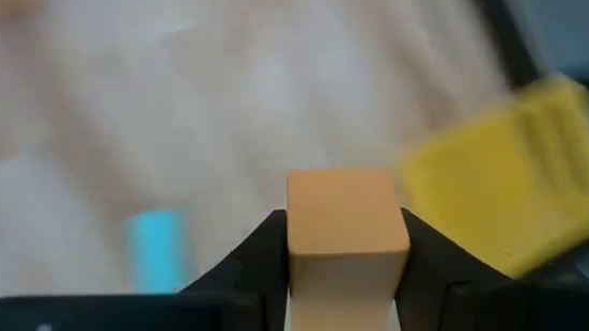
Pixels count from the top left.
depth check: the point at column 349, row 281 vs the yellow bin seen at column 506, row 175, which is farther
the yellow bin seen at column 506, row 175
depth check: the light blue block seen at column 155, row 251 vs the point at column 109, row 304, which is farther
the light blue block seen at column 155, row 251
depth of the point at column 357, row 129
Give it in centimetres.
27.8 cm
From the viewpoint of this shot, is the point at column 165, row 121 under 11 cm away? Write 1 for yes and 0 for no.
0
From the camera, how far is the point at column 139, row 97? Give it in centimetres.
24.2 cm
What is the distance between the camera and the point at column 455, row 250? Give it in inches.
3.0 in
